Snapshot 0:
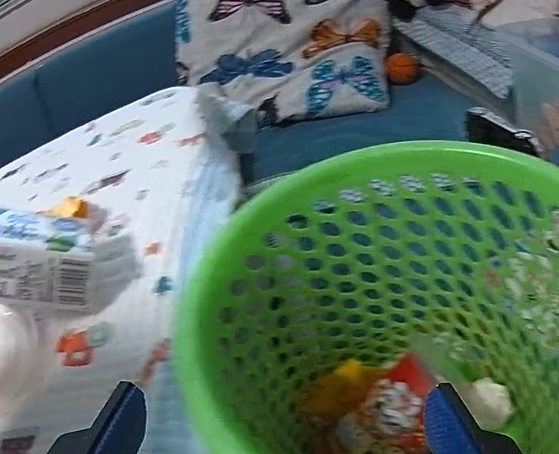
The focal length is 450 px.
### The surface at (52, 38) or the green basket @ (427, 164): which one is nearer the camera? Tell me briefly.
That's the green basket @ (427, 164).

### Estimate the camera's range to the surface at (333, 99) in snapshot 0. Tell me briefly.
It's roughly 41.3 inches from the lens.

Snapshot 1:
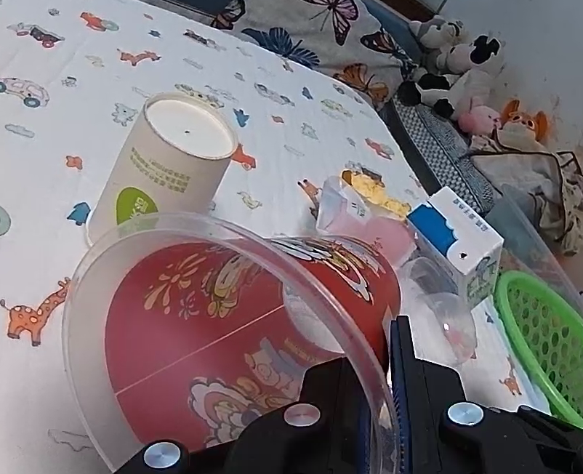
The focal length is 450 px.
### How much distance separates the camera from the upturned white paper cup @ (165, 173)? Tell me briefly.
About 7.9 inches from the camera.

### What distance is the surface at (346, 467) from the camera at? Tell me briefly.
Approximately 2.8 inches.

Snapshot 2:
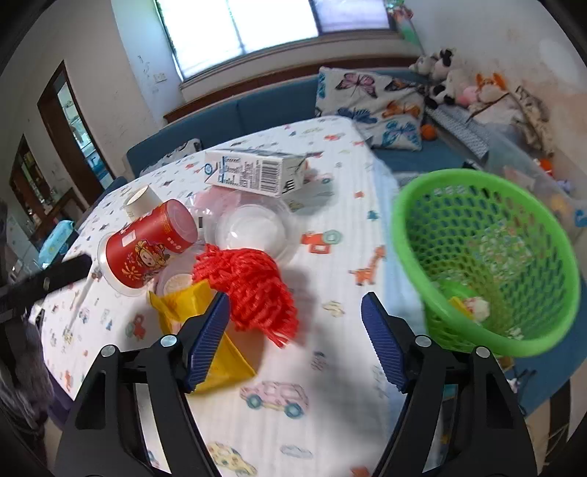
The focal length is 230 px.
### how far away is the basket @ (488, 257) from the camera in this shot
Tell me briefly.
It's about 11.1 inches away.

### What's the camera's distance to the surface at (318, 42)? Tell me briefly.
Somewhere near 52.5 inches.

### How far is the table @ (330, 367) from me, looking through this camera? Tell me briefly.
Depth: 5.7 inches.

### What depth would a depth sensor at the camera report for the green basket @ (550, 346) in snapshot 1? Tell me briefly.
Looks like 21.9 inches.

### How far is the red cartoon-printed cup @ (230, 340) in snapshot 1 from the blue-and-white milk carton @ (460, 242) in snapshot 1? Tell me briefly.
approx 8.3 inches

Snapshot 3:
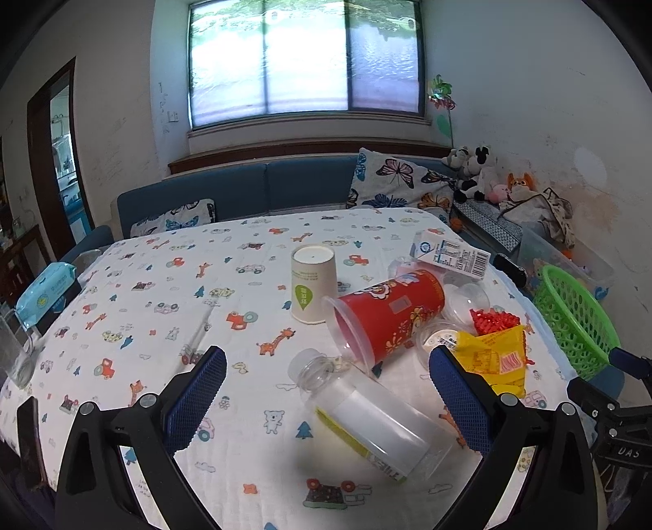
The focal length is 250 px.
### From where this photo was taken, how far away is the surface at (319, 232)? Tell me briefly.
21.3 inches, roughly.

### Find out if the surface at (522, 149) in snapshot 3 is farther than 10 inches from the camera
yes

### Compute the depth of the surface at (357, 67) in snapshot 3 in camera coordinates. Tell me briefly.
About 60.2 inches.

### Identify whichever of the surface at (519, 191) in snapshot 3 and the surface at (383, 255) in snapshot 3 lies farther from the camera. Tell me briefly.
The surface at (519, 191) in snapshot 3, by depth.

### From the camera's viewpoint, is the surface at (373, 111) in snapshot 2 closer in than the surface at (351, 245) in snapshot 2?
no

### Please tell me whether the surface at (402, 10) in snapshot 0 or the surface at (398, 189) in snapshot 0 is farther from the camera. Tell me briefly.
The surface at (402, 10) in snapshot 0 is deeper.

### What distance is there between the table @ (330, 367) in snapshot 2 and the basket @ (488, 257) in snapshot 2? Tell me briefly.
Roughly 13.3 inches in a straight line.

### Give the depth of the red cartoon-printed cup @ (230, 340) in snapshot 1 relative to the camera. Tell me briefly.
5.6 inches.

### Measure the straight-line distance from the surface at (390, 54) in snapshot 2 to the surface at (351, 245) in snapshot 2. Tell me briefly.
Best guess: 75.2 inches.

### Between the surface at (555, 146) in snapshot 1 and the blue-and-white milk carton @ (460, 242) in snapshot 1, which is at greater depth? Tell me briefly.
Farther: the surface at (555, 146) in snapshot 1

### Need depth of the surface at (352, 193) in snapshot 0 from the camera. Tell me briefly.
It's 12.8 inches away.

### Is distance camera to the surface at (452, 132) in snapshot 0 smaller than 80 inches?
yes

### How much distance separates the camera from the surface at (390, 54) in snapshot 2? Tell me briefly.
Roughly 49.0 inches from the viewpoint.

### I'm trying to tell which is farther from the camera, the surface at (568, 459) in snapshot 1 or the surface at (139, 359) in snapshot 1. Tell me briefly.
The surface at (139, 359) in snapshot 1, I'd say.

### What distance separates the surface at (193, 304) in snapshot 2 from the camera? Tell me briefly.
Close to 5.5 inches.

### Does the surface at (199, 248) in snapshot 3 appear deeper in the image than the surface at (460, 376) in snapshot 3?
yes

